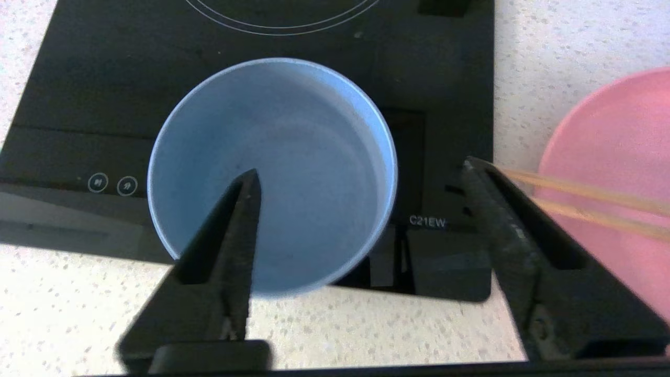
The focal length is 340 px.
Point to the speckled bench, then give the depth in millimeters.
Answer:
(78,303), 196 millimeters

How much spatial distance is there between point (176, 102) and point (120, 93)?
0.042 m

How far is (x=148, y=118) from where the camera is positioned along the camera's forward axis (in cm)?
22.5

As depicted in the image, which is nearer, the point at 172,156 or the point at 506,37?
the point at 172,156

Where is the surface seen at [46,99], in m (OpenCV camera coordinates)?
(-0.197, -0.064, 0.235)

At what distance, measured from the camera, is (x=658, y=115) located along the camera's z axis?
0.655ft

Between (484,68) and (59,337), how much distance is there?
30.2 cm

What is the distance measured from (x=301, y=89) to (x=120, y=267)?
14.7 centimetres

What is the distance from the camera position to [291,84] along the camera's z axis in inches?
7.36

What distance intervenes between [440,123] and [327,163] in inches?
2.97

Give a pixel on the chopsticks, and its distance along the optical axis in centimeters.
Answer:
(598, 217), 19.4 centimeters

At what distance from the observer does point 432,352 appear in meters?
0.185

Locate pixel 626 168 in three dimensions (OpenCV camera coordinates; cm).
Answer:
(17.3, -1.4, 19.9)

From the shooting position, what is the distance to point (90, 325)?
0.192 metres

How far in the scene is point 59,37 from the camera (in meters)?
0.248

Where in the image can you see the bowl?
(272, 173)

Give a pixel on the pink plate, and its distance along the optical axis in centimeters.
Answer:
(617,157), 19.9 centimeters

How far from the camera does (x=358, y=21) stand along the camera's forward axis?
0.236m

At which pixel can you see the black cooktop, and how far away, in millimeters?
[105, 78], 236 millimeters

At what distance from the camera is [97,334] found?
0.191 metres
